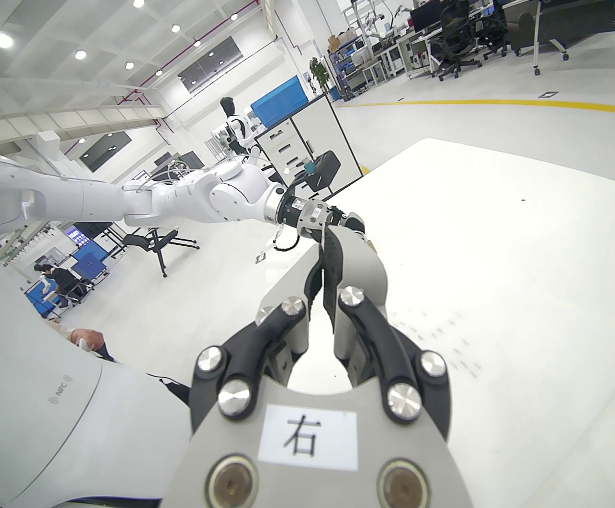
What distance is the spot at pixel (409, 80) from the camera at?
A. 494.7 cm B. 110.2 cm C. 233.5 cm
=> A
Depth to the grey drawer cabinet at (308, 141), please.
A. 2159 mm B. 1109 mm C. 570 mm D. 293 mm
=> A
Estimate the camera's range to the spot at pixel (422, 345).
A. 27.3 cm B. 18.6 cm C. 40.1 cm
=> A
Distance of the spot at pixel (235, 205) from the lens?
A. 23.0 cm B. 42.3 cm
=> B
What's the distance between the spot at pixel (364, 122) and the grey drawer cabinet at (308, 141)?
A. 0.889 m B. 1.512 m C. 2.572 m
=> C
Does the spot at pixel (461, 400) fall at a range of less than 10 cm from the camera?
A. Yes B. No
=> B
